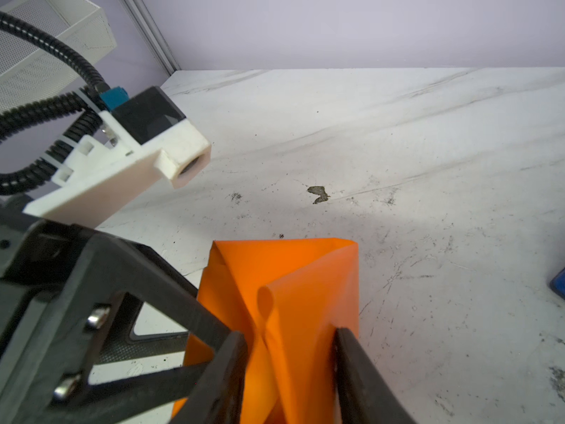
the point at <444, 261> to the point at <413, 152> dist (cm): 14.1
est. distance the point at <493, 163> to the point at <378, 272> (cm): 18.6
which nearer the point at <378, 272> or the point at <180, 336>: point at <180, 336>
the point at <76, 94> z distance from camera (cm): 13.0
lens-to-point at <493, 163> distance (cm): 27.0
